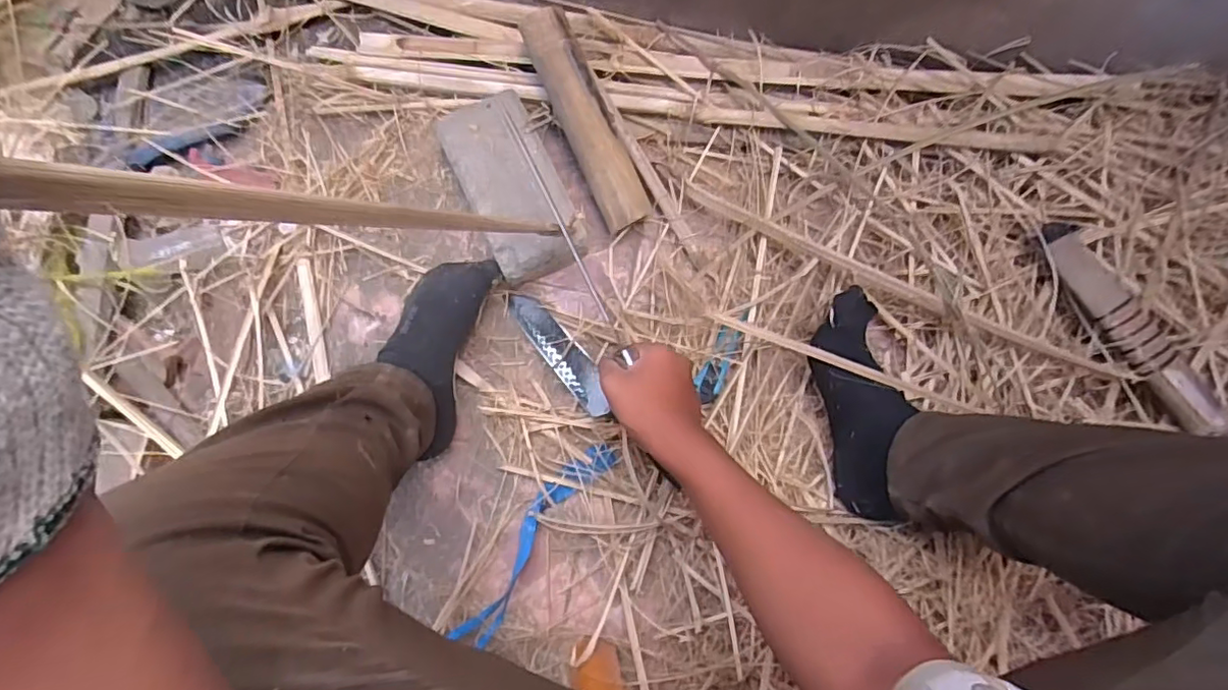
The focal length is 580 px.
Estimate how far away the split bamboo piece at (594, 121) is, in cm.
65.4
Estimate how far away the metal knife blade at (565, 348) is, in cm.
67.2
